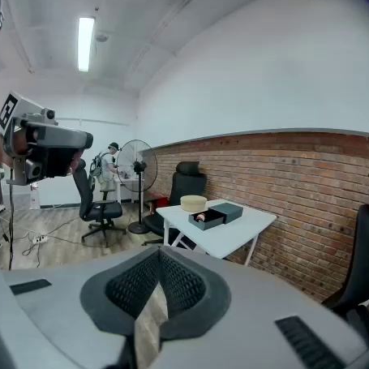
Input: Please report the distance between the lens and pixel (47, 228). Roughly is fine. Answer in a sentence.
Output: The distance between the lens and pixel (47, 228) is 1.2 m.
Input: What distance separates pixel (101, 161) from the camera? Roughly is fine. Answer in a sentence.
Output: Pixel (101, 161) lies at roughly 1.9 m from the camera.
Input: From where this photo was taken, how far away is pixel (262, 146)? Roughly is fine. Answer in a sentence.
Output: Along the camera's viewing axis, pixel (262, 146) is 1.1 m out.
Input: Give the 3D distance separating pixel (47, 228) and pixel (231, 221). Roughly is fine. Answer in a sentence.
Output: Going straight from pixel (47, 228) to pixel (231, 221) covers 2.7 m.
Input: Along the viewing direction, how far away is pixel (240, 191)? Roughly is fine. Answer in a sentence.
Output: The image puts pixel (240, 191) at a depth of 1.3 m.
